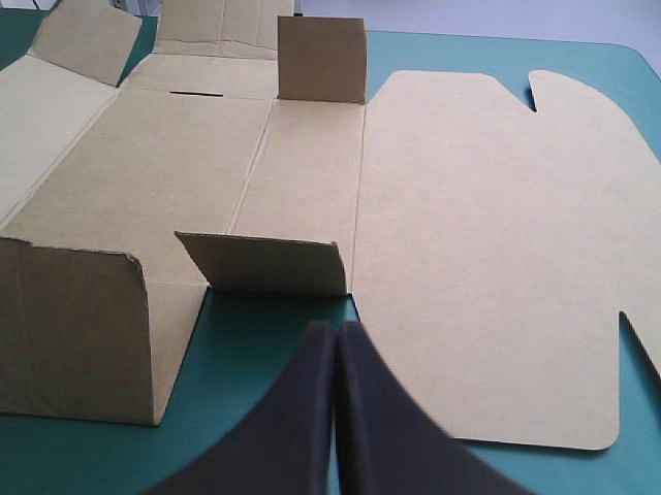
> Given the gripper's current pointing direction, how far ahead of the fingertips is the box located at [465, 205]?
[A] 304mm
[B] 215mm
A
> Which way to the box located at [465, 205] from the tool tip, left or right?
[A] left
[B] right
B
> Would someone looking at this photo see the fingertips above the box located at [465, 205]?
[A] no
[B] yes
A
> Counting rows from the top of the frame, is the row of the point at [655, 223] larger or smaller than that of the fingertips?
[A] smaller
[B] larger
A
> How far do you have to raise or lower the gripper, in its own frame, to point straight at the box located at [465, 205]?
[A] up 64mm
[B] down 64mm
B
